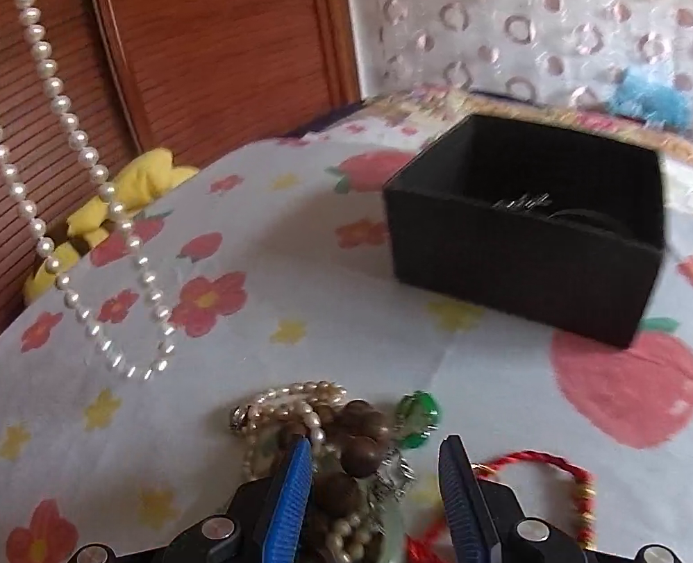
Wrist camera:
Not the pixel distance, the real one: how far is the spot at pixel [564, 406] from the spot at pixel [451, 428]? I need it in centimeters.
Best guess: 4.8 centimeters.
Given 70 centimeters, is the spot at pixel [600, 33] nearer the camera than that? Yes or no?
no
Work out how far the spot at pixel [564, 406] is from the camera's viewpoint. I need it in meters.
Looks like 0.151 meters.
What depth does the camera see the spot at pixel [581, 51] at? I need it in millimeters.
It's 1533 millimeters away.
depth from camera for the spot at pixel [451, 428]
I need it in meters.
It's 0.155 meters away.
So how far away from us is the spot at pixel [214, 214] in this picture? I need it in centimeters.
It's 33.8 centimeters away.
